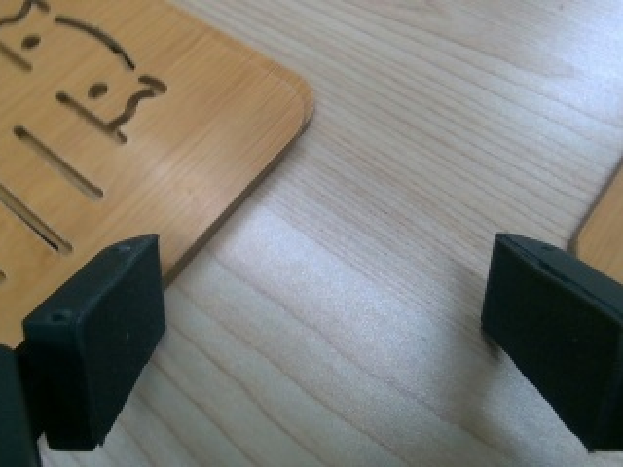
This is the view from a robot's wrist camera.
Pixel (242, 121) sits 114 mm from the camera.
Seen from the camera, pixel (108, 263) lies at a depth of 72 mm.
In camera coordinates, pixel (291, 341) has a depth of 100 mm.
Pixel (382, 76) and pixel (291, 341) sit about 85 mm from each other.
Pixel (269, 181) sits 117 mm from the camera.
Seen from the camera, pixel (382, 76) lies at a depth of 132 mm.
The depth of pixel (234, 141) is 112 mm.
